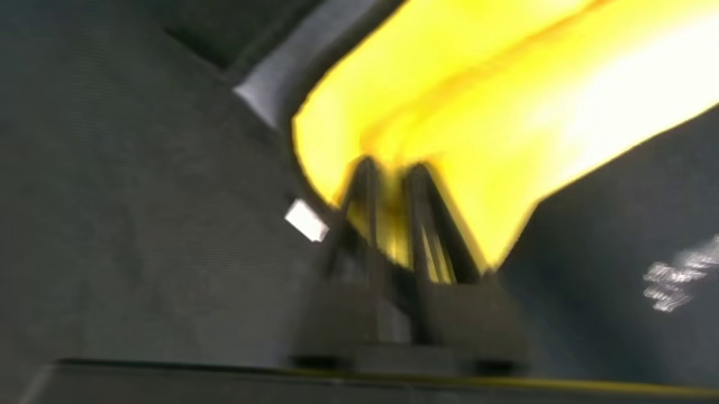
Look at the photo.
Question: Does pixel (x=296, y=265) appear deeper in the image than pixel (x=216, y=63)? Write 1 for yes and 0 for no.
Answer: 1

Question: Estimate the distance from the camera to the small white tag at (x=306, y=220).
Answer: 0.207 meters

Question: If you measured straight from pixel (x=216, y=63) to the small white tag at (x=306, y=220) with a ruler, what would you get?
Answer: 0.094 meters

Question: i need the depth for pixel (x=281, y=161)
Answer: 0.197 meters

Question: Which is closer to where the photo was taken from, pixel (x=129, y=190) or pixel (x=713, y=247)?
Answer: Pixel (x=129, y=190)

Question: Which is nearer in depth, pixel (x=81, y=263) or pixel (x=21, y=45)?
Answer: Pixel (x=21, y=45)

